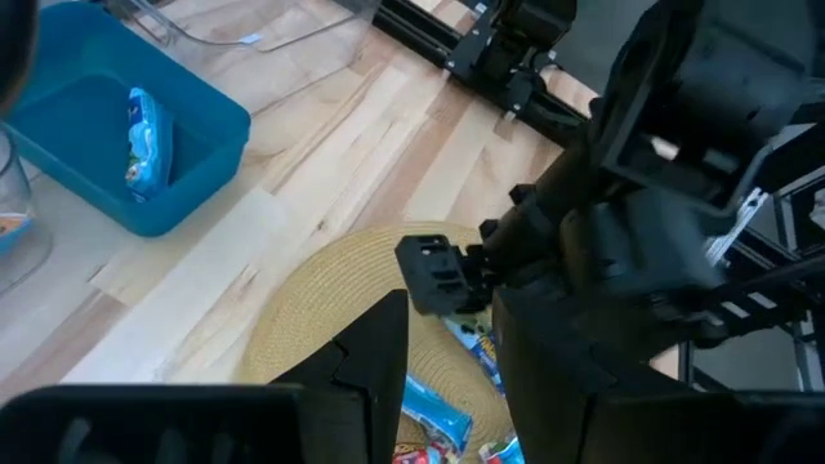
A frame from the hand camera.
wrist cam: the blue bin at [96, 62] above or below the jaws' center line, how far
Report lengths in metres. Round it. 0.08 m up
How far should the end effector advance along its axis to be level with the blue bin (metres)? Round it. 0.32 m
Could you tell me how far to the left or right the blue bin is from the fingers (metres)? Round it. 0.31 m left
